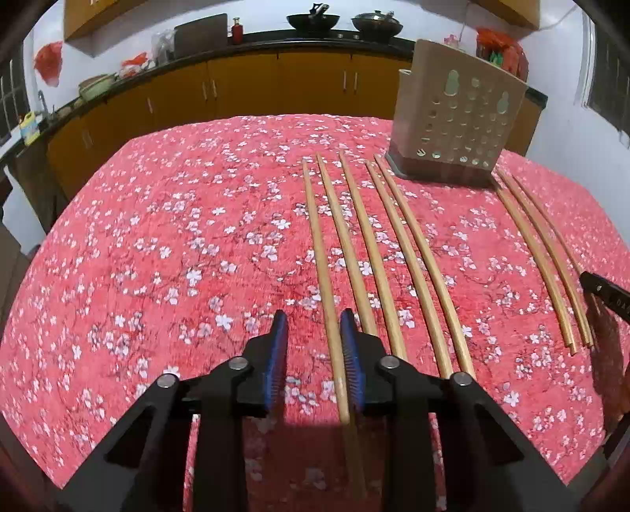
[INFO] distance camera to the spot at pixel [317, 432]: 3.7 inches
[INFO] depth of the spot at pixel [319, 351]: 4.8 inches
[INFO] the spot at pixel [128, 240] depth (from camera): 6.6 inches
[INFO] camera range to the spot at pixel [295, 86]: 42.1 inches
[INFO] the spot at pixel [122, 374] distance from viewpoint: 3.9 inches
